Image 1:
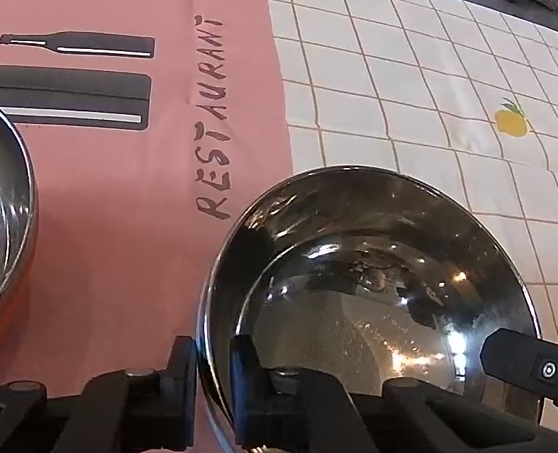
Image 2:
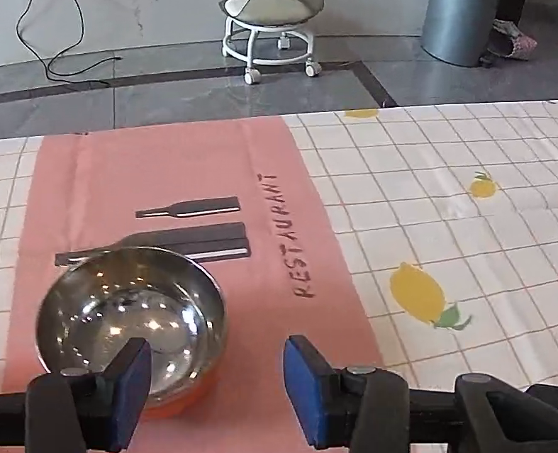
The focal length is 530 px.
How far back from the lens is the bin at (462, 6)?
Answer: Approximately 159.8 centimetres.
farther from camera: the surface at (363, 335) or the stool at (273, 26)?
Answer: The stool at (273, 26).
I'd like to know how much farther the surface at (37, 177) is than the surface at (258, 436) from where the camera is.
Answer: Approximately 18.0 centimetres.
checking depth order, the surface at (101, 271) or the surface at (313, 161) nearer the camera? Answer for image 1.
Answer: The surface at (101, 271).
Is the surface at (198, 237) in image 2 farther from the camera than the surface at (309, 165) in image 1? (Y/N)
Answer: Y.
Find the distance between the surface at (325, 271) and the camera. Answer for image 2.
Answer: Approximately 46.8 centimetres.
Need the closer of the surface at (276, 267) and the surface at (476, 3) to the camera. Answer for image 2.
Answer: The surface at (276, 267).
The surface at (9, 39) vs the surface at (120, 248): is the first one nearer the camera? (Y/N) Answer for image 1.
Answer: N.
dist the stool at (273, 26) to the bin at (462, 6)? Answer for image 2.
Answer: Approximately 68.1 centimetres.
